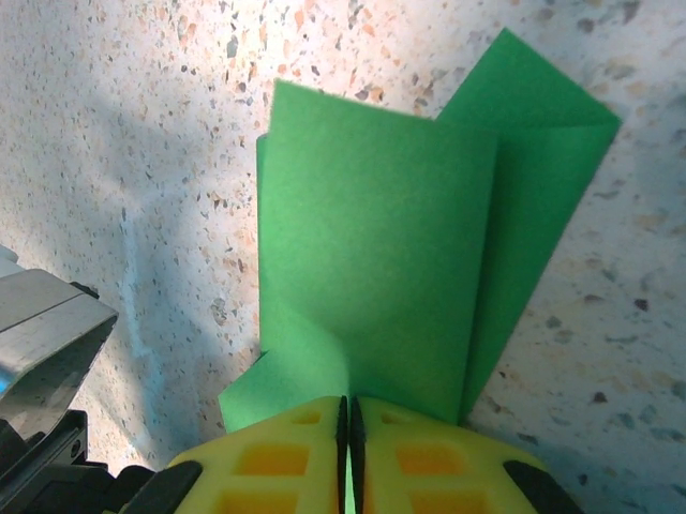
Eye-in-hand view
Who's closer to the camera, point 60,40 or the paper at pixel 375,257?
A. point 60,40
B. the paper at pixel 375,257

B.

